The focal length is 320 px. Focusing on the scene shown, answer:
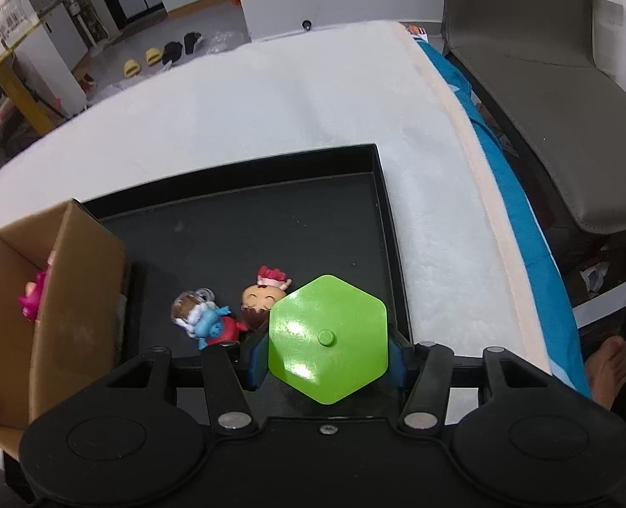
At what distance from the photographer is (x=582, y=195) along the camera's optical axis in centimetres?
25.2

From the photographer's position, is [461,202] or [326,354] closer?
[326,354]

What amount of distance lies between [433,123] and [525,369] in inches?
11.18

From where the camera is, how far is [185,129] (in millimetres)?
365

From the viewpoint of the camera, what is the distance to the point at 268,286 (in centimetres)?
21.6

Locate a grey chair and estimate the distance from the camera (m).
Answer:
(553, 113), 0.318 m

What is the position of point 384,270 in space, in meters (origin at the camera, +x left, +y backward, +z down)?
(-0.054, -0.236, 0.013)

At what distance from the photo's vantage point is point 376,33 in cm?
39.6

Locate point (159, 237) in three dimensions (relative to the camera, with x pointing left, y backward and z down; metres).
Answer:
(0.151, -0.287, -0.016)

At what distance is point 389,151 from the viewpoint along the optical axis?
286 millimetres

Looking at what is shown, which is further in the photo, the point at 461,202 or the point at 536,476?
the point at 461,202

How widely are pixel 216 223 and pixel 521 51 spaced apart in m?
0.612

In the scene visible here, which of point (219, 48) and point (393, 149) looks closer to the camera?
point (393, 149)

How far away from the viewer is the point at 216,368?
8.1cm

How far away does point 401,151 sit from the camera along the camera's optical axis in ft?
0.929

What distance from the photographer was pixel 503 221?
0.231m

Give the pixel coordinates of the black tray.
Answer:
(387, 237)

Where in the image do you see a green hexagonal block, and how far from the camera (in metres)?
[328,338], 0.119 metres

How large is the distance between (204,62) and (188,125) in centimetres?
18.1

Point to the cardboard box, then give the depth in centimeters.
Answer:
(64, 304), 17.4 centimeters

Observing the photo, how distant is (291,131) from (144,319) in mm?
240
